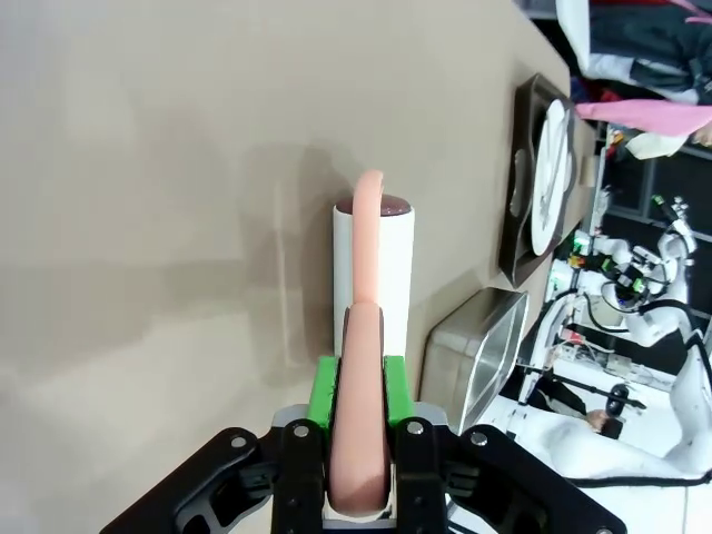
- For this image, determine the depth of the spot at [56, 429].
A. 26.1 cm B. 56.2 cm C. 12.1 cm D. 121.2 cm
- C.
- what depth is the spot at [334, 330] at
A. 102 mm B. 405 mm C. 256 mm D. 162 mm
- C.
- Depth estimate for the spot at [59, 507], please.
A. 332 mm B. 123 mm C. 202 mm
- B.
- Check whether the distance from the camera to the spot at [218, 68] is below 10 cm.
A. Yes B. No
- B.
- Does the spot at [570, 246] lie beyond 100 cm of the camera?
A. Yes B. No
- A.
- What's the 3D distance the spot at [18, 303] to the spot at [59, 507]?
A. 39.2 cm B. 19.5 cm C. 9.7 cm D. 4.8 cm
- C.
